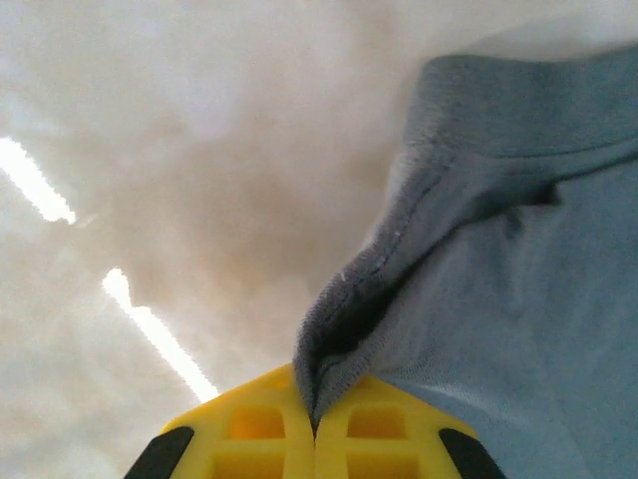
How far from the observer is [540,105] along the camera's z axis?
109 millimetres

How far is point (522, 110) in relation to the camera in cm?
10.9

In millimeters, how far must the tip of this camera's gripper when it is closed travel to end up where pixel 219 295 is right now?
36

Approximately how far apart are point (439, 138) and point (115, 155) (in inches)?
3.18

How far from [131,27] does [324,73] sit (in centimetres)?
4.3

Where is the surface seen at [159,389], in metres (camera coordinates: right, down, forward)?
(-0.045, 0.043, 0.115)

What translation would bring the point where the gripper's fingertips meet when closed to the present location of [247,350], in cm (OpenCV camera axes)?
(-2.0, -0.2, 2.3)

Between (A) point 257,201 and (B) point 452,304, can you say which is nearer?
(A) point 257,201

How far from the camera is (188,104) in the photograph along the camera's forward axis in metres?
0.089

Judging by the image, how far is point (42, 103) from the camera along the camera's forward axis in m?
0.082

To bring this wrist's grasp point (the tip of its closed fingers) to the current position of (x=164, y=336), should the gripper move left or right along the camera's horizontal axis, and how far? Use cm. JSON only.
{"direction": "left", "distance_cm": 4.2}

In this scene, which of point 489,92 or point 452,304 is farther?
point 452,304

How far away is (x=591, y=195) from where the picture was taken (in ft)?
0.406

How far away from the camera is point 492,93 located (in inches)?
4.12

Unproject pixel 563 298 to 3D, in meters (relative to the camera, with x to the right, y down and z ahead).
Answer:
(0.089, 0.020, 0.138)

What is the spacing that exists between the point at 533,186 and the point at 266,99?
0.084 metres

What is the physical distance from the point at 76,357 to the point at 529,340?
14.7 centimetres

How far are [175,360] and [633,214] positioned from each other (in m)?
0.154

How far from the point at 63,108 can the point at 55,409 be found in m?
0.083

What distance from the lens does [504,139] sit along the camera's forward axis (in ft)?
0.358

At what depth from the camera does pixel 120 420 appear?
11.6 cm

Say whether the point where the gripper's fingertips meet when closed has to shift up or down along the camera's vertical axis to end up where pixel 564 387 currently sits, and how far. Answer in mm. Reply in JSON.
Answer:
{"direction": "down", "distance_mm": 23}

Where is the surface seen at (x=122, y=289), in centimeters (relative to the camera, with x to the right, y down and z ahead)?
(-4.9, 1.2, 10.1)

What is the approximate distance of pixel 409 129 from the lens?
0.337ft

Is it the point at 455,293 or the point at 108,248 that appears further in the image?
the point at 455,293
